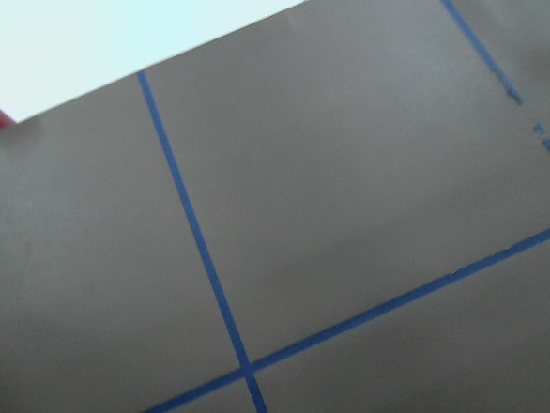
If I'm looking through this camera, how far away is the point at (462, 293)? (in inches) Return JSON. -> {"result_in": 17.7}
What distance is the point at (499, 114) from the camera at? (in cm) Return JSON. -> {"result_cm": 51.3}
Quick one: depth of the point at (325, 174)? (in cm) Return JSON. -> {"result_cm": 50.8}
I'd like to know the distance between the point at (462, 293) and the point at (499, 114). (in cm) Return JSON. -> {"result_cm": 21.9}
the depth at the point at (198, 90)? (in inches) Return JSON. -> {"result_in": 22.2}
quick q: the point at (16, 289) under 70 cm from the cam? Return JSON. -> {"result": true}
